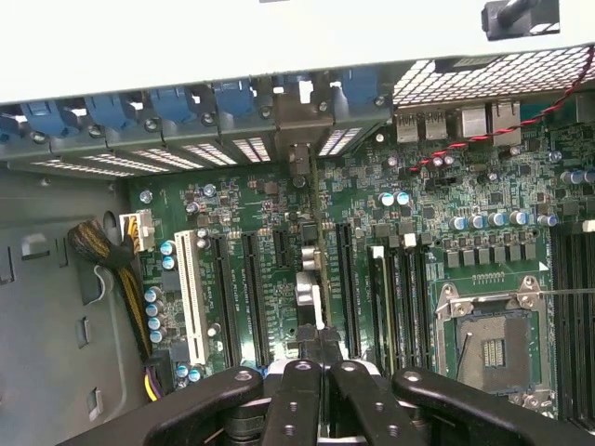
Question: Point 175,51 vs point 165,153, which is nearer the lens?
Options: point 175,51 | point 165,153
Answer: point 175,51

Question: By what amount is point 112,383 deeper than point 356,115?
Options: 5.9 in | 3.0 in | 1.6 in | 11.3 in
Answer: 3.0 in

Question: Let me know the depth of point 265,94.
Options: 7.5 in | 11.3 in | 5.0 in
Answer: 5.0 in

